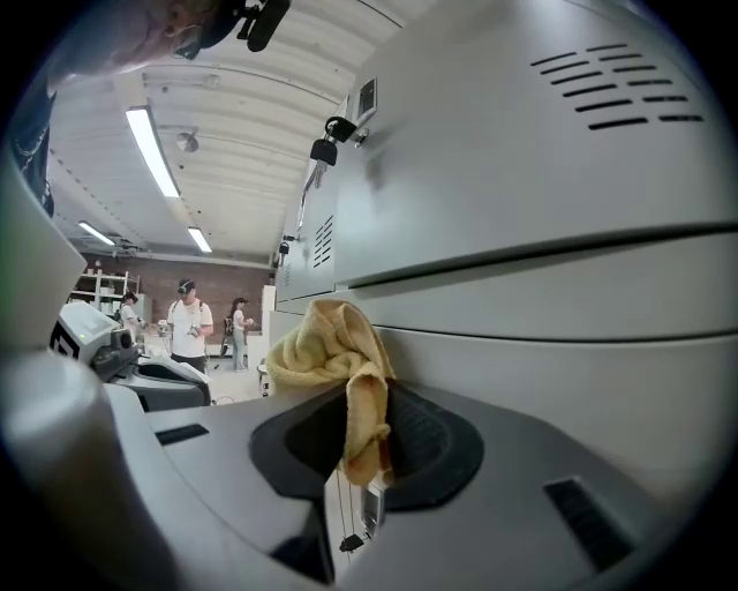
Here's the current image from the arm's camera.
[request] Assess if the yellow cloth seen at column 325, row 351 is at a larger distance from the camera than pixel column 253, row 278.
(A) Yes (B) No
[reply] B
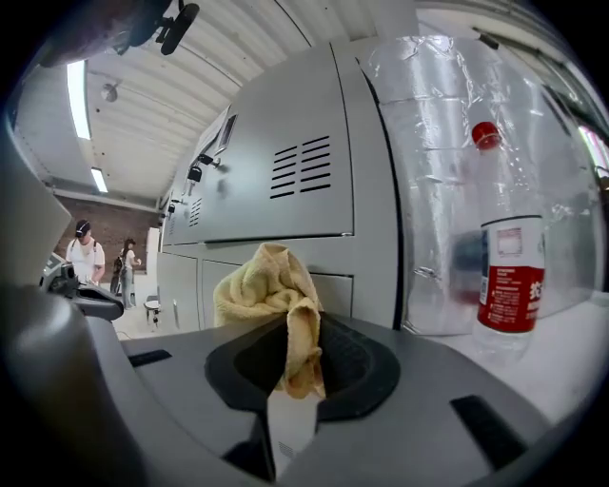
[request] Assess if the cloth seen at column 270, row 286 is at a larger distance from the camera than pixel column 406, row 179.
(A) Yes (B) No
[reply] B
